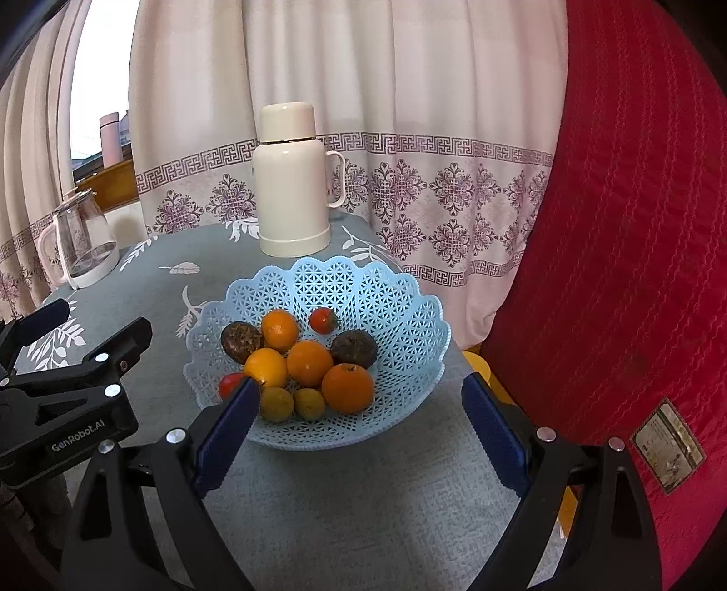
- 3D dist the spot at (435,102) to the spot at (297,140): 46 cm
- nearer item, the spot at (398,407) vs the spot at (212,160): the spot at (398,407)
- distance camera to the spot at (297,140): 36 cm
